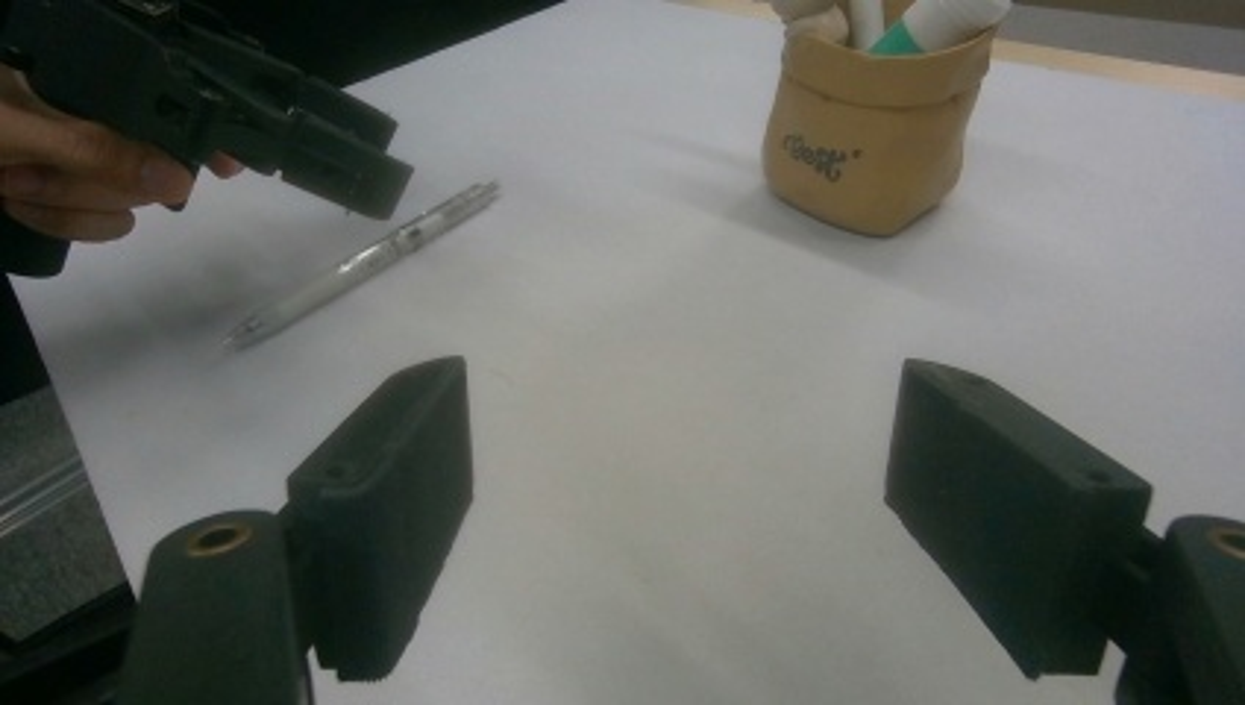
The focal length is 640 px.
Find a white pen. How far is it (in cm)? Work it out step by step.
Pixel: (433, 221)
Edges: (225, 346), (498, 185)
Size in the image = √((498 − 225)² + (346 − 185)²) = 317 px
Real size ≈ 14.7 cm
Distance = focal length × real size ÷ size in the image = 640 × 14.7 ÷ 317 = 29.7 cm
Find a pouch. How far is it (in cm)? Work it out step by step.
Pixel: (861, 154)
Edges: (767, 132), (964, 132)
Size in the image = 964 − 767 = 197 px
Real size ≈ 7.8 cm
Distance = focal length × real size ÷ size in the image = 640 × 7.8 ÷ 197 = 25.3 cm
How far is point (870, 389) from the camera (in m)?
0.215
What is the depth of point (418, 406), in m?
0.082
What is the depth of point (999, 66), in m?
0.393
